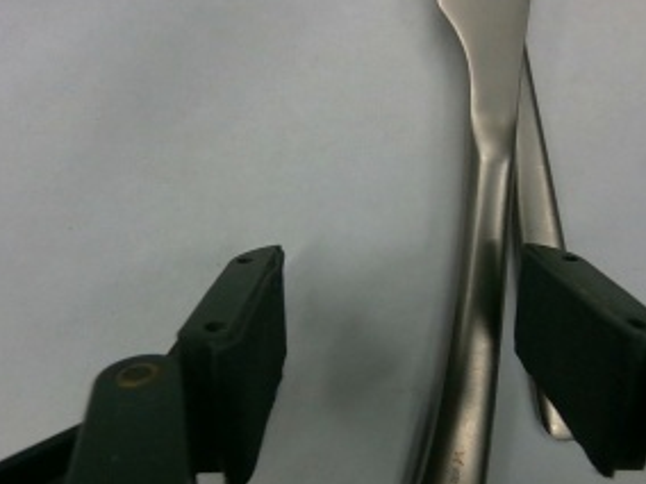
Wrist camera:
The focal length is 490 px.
Tell me if the spot at pixel (340, 126) is nearer to the camera than 20cm. True or false?
True.
How far from the camera would you say the spot at pixel (321, 360) is?
11.7cm.
How far away from the viewer does the spot at pixel (73, 223) sit?
11.8cm.
As seen in the photo, which lies farther from the camera: the spot at pixel (17, 135) or the spot at pixel (531, 348)?
The spot at pixel (17, 135).
What's the z-distance of the spot at pixel (599, 164) from the camera?
11.4cm.
Determine whether the spot at pixel (32, 207) is located at a distance greater than 20cm from the camera. True or false?
False.
If you measured straight from the spot at pixel (17, 135) to the spot at pixel (531, 348) with a ruler, what would you get?
12.1cm.
Tell me how far it is between the spot at pixel (321, 360) and the spot at pixel (340, 126).
5.6cm.
